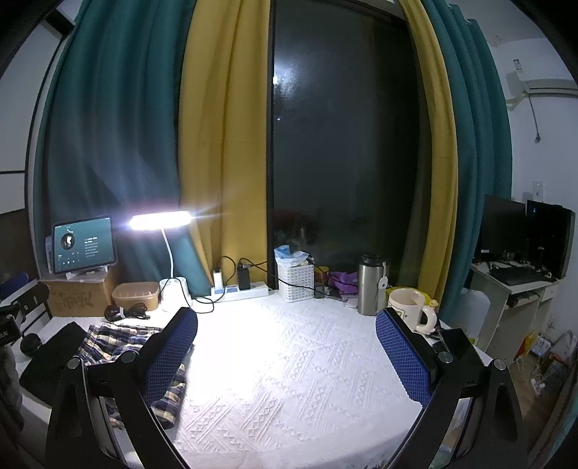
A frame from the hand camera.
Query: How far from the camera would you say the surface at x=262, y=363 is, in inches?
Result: Around 16.5 in.
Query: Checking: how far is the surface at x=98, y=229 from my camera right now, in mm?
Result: About 526 mm from the camera.
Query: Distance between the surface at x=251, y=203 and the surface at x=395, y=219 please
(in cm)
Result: Roughly 58.0 cm.
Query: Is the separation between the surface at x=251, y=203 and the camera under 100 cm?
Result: Yes
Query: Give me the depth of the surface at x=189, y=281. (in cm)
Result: The camera is 67.3 cm from the surface at x=189, y=281.
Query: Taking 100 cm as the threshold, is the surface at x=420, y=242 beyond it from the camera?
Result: No
